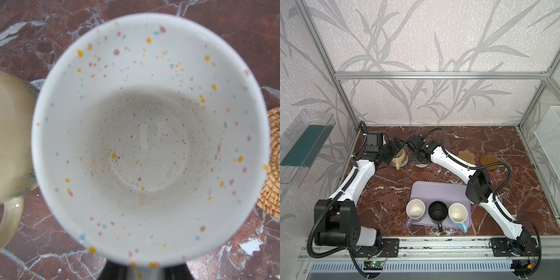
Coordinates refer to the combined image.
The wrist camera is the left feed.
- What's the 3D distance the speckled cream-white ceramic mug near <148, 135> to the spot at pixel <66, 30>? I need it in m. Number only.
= 0.164
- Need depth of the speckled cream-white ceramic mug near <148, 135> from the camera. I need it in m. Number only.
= 0.134
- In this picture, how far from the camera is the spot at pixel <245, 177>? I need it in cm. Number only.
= 6.2
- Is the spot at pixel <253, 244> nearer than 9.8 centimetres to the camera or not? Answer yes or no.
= no
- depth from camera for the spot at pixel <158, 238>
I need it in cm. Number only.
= 6.6
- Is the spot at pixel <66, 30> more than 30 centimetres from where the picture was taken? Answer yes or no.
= no
